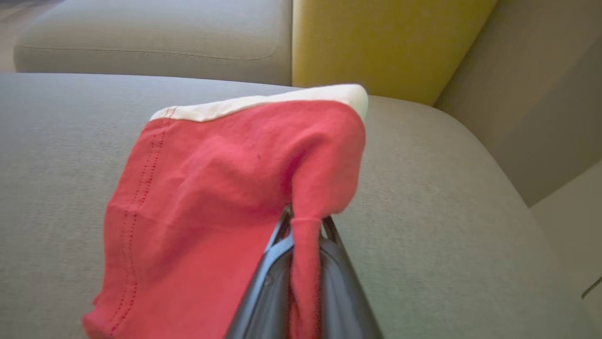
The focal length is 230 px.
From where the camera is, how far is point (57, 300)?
0.146 metres

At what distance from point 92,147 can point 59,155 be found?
3.1 cm

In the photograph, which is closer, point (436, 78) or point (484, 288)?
point (484, 288)

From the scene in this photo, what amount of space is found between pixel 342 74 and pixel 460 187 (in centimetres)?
28.3

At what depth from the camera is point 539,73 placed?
33.1cm

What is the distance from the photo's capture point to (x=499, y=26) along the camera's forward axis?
0.386 meters

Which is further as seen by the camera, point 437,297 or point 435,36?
point 435,36

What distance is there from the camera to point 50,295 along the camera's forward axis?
147mm

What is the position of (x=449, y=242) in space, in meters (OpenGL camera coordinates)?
(0.154, -0.076, -0.234)

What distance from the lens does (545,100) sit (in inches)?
12.62

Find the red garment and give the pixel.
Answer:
[211, 188]

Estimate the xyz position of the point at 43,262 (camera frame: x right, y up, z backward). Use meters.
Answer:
(-0.193, -0.069, -0.160)

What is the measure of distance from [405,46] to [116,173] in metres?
0.442

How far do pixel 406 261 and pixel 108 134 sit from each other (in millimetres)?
346

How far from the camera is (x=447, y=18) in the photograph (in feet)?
1.188

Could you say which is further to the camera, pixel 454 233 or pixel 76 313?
pixel 454 233

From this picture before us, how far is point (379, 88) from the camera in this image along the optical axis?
1.468ft

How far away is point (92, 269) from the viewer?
163 millimetres
